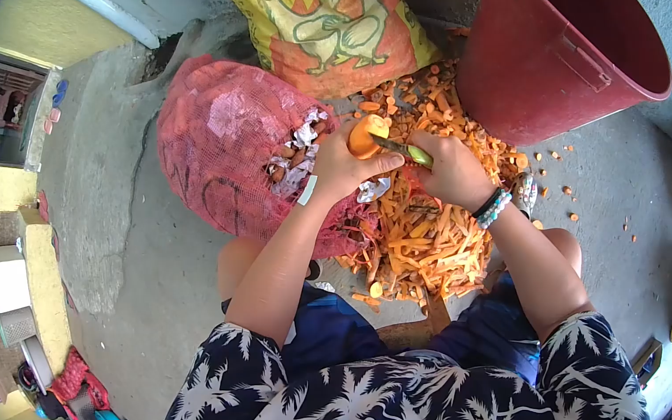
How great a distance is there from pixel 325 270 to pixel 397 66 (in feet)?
2.050

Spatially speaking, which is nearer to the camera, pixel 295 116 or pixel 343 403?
pixel 343 403

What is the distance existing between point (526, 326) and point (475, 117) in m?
0.599

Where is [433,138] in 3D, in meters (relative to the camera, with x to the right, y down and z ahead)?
(0.112, -0.083, 0.293)

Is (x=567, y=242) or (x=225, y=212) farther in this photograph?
(x=225, y=212)

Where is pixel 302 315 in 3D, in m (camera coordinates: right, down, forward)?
(-0.050, 0.151, 0.366)

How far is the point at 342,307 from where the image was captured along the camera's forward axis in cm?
44.6

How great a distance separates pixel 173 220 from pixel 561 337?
3.765ft

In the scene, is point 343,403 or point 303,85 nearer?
point 343,403

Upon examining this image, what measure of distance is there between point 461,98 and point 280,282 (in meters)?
0.731

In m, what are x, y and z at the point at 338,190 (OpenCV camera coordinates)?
(0.002, -0.021, 0.299)

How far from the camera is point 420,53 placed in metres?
0.662

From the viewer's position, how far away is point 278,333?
1.015ft

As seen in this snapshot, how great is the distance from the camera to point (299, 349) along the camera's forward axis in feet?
1.106

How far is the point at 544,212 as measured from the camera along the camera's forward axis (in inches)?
26.27

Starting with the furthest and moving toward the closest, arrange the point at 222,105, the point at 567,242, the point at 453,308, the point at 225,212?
the point at 453,308, the point at 225,212, the point at 222,105, the point at 567,242

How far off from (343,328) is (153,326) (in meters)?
1.089

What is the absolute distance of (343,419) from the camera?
0.528 feet

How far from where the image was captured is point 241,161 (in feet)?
2.024

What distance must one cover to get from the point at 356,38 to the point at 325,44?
0.242 feet

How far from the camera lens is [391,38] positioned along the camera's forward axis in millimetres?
565

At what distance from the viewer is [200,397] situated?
149 mm

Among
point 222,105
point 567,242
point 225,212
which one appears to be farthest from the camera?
point 225,212
